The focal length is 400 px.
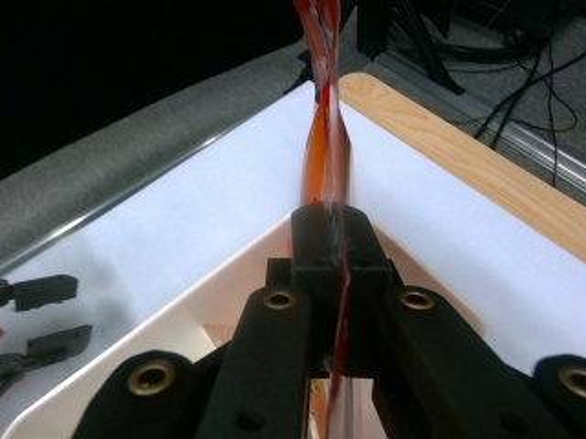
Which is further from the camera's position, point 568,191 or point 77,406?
point 568,191

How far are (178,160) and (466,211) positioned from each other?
3.458 feet

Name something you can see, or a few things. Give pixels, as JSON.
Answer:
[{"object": "packet", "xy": [328, 149]}]

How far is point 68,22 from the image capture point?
93.5 cm

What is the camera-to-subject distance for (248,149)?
40.3cm

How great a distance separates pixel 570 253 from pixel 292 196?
23.6 centimetres

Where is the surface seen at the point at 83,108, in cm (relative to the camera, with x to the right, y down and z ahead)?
(-59.8, -31.6, 111.7)

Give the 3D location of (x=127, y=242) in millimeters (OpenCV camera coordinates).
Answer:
(-151, 21, 358)

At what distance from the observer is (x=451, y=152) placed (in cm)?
39.6

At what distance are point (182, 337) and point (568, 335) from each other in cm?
26.4

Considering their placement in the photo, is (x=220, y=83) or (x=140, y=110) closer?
(x=140, y=110)

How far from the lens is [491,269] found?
312 mm

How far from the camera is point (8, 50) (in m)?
0.906

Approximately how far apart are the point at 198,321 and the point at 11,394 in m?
0.177

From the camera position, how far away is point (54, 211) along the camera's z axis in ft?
3.858

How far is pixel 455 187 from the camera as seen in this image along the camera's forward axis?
35.4 cm

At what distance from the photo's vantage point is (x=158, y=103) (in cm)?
137.3

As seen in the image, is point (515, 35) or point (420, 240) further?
point (515, 35)
